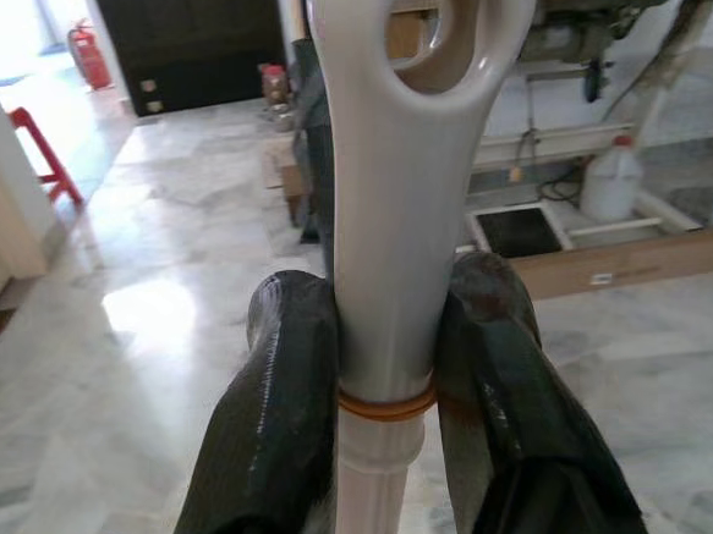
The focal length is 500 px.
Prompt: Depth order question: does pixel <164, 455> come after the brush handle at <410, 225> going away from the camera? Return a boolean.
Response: true

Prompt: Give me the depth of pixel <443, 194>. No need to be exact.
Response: That's 0.07 metres.

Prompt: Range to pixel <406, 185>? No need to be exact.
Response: Roughly 0.07 metres.

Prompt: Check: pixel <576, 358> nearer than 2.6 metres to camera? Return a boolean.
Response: true

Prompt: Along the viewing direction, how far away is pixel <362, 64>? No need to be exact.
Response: Roughly 0.06 metres from the viewpoint.

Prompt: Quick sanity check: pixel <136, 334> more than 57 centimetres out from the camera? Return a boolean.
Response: true

